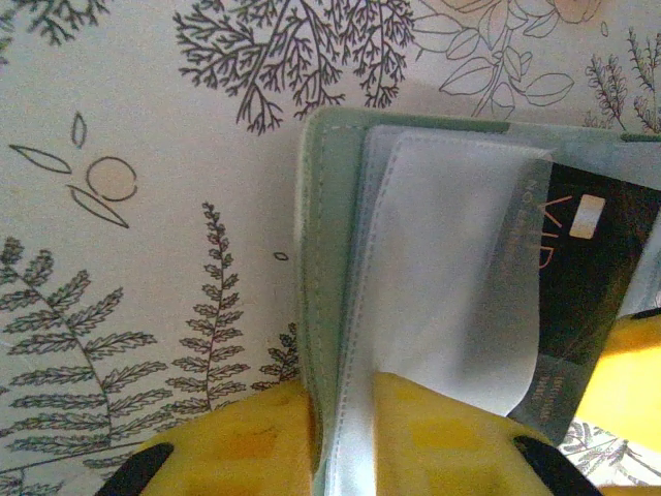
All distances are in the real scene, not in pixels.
1. How far apart, point to point, are the spot at pixel (60,335) and the spot at pixel (100,138)? Answer in a sentence.
My estimate is 0.034 metres.
2. Which of the spot at pixel (477,336) or the spot at pixel (100,138) is the shorter distance from the camera? Tell me briefly.
The spot at pixel (100,138).
3. What's the camera depth reading for the sage-green card holder at (323,258)? Answer in a sentence.
The sage-green card holder at (323,258) sits about 0.083 metres away.
4. Distance of the spot at pixel (345,392) from camera < 0.13 metres?
yes
